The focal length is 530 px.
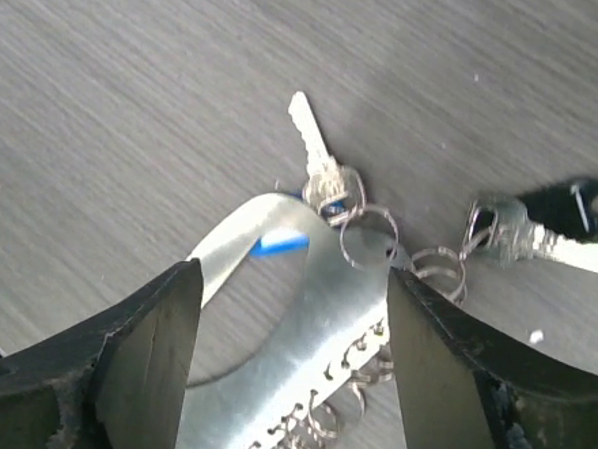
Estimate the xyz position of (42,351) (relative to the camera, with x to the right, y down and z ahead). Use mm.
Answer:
(-42, 21, 86)

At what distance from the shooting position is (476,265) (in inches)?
7.70

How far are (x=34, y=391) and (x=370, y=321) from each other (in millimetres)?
163

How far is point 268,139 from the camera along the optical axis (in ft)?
0.702

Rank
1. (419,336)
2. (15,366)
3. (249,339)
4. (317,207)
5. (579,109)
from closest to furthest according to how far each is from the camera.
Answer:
(15,366)
(419,336)
(579,109)
(317,207)
(249,339)

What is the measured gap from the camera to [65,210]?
0.835 ft

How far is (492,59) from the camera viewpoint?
0.182m

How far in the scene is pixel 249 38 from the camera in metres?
0.209

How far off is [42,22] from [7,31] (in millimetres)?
22

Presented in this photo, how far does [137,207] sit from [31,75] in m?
0.082

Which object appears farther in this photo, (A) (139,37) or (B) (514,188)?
(A) (139,37)

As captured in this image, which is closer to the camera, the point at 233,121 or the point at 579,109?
the point at 579,109

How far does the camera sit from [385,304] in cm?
20.8

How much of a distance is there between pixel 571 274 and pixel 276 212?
0.366 feet

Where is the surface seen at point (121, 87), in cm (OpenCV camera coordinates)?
(-7.8, -6.0, 23.3)

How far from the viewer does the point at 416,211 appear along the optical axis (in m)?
0.199

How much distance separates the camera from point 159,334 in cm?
11.0

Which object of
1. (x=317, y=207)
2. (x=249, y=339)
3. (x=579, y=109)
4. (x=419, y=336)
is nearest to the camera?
(x=419, y=336)

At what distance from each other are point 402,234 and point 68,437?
154 millimetres

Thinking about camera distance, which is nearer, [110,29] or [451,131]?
[451,131]

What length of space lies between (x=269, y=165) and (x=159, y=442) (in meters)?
0.127

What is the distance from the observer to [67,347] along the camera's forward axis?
87 millimetres

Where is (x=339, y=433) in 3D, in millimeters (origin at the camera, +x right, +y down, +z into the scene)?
(17, 88, 226)
